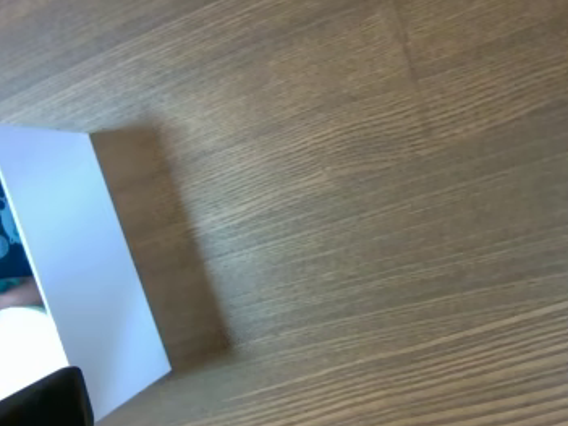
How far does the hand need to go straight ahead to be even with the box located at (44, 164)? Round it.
about 24 centimetres
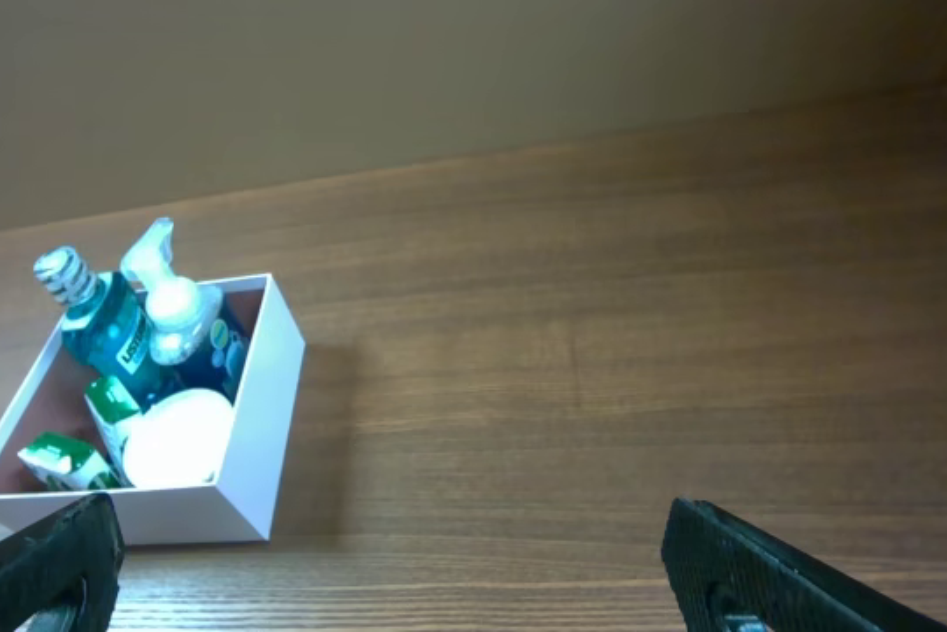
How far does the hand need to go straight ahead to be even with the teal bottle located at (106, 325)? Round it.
about 31 centimetres
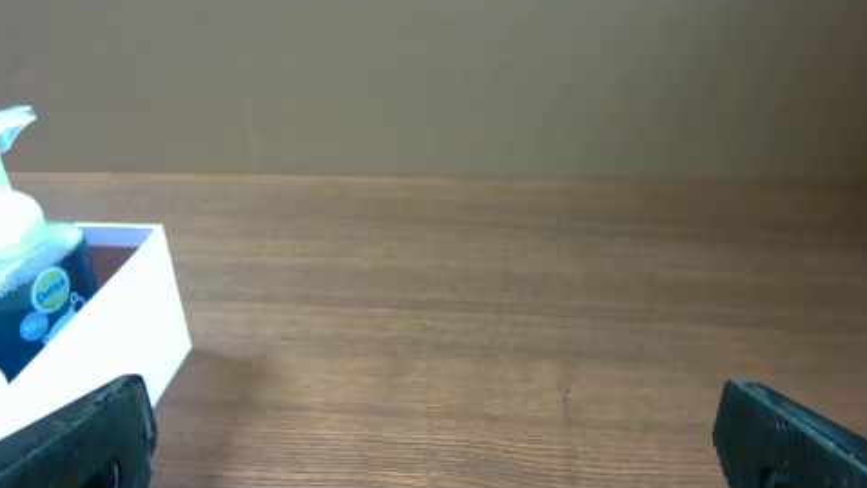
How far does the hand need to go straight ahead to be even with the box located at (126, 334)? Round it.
about 18 centimetres
